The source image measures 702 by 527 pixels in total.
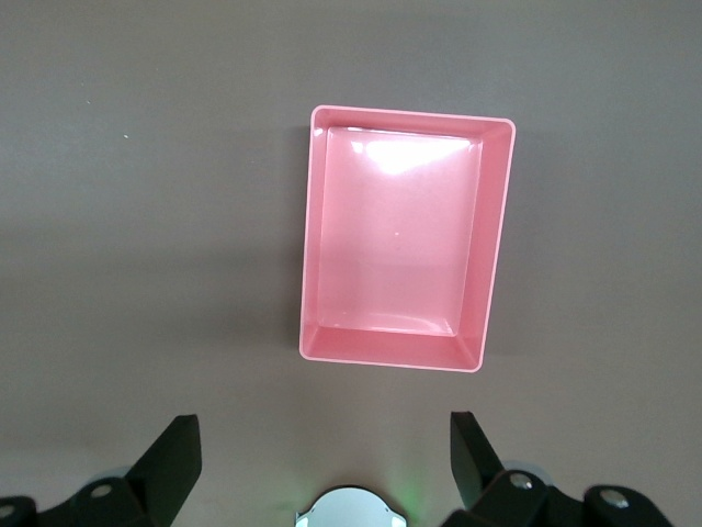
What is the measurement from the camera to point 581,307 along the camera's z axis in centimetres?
63.6

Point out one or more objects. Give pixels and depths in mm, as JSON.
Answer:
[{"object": "pink bin", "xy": [493, 243], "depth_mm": 537}]

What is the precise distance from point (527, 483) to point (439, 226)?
1.750 ft

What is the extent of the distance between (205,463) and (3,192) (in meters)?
0.526

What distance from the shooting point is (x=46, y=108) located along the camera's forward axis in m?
0.600

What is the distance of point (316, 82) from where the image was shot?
1.911 feet

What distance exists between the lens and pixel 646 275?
2.041 feet

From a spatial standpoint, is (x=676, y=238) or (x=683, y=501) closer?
(x=676, y=238)

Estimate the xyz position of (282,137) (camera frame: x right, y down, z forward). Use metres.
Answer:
(-0.100, -0.180, 0.598)

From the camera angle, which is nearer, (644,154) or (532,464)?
(644,154)

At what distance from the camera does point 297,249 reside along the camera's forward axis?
0.630 metres

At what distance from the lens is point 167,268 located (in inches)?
25.31

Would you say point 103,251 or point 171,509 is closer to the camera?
point 171,509

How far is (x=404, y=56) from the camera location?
572mm

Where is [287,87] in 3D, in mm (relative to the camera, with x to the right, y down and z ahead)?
(-90, -246, 584)

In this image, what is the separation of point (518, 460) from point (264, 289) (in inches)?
19.58

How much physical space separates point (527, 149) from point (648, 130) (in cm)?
16.7

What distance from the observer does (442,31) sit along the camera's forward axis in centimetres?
56.4
